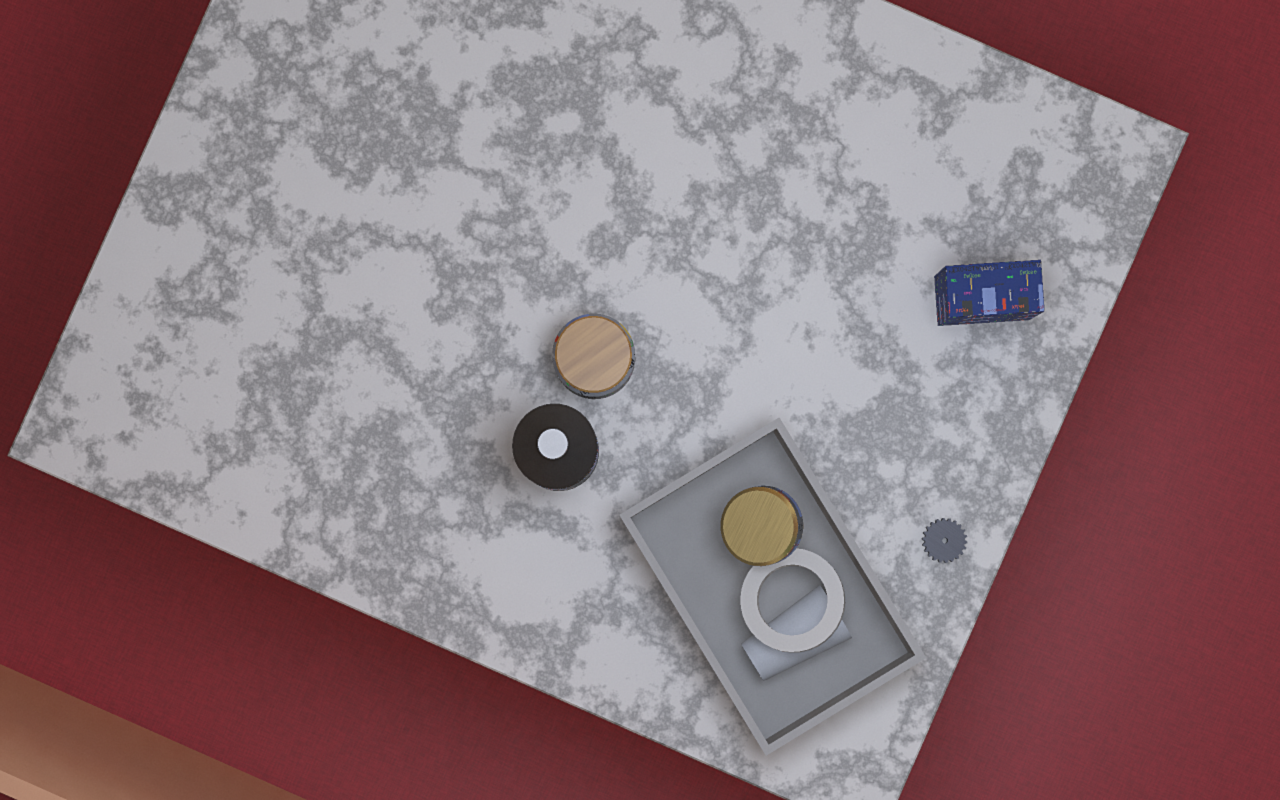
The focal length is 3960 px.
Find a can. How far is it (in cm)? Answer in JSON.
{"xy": [761, 525], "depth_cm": 421.8}
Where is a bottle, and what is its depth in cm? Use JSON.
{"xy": [555, 447], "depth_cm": 403.1}
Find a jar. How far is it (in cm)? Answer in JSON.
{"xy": [593, 356], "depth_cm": 424.1}
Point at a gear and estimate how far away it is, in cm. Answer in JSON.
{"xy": [944, 548], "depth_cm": 431.8}
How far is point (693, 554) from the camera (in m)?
4.335
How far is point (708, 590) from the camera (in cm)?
433.3
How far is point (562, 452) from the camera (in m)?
4.031
